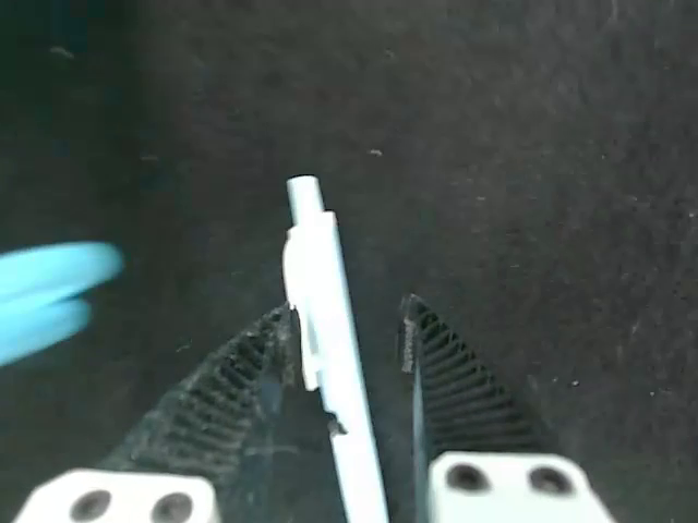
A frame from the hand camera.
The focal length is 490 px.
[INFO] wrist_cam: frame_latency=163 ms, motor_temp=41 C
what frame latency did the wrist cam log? 163 ms
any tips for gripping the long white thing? close gently across its barrel
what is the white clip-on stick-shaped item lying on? a dark, flat surface
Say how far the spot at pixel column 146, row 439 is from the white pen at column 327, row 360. 2.4 inches
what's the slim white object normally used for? writing
